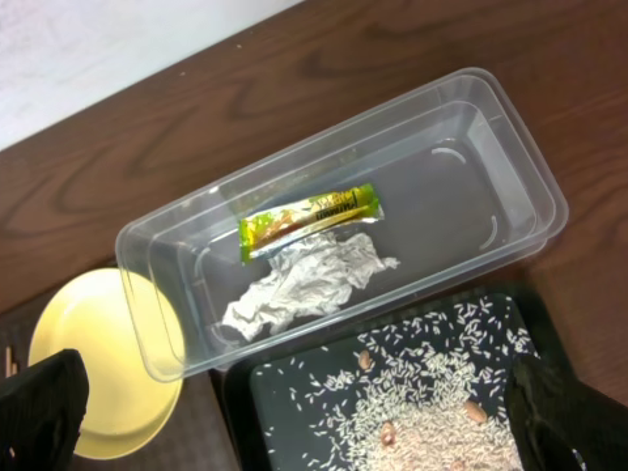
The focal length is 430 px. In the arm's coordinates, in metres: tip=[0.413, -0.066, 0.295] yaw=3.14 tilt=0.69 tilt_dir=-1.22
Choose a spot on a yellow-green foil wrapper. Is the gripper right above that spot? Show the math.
Yellow-green foil wrapper: pixel (281, 224)
Spot straight below the gripper: (385, 341)
Gap right in the image ≈ -0.089 m
Gap up in the image ≈ 0.106 m
Image right, in the arm's axes = (cos(yaw), sin(yaw)) = (cos(3.14), sin(3.14)) = (-1.000, 0.002)
Image up, in the arm's axes = (-sin(yaw), cos(yaw)) = (-0.002, -1.000)
Move = gap right × image right + gap up × image up = -0.089 × (-1.000, 0.002) + 0.106 × (-0.002, -1.000) = (0.089, -0.106) m
Goal = tip + move = (0.413, -0.066) + (0.089, -0.106) = (0.502, -0.172) m
Distance to move = √(0.089² + (-0.106)²) = 0.138 m
Lined up (within 0.02 m)? 0.138 ≥ 0.02, so no
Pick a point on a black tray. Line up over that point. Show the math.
Black tray: pixel (531, 314)
Spot straight below the gripper: (385, 341)
Gap right in the image ≈ 0.119 m
Gap up in the image ≈ 0.023 m
Image right, in the arm's axes = (cos(yaw), sin(yaw)) = (cos(3.14), sin(3.14)) = (-1.000, 0.002)
Image up, in the arm's axes = (-sin(yaw), cos(yaw)) = (-0.002, -1.000)
Move = gap right × image right + gap up × image up = 0.119 × (-1.000, 0.002) + 0.023 × (-0.002, -1.000) = (-0.119, -0.023) m
Goal = tip + move = (0.413, -0.066) + (-0.119, -0.023) = (0.294, -0.089) m
Distance to move = √((-0.119)² + (-0.023)²) = 0.121 m
Lined up already (within 0.02 m)? 0.121 ≥ 0.02, so no
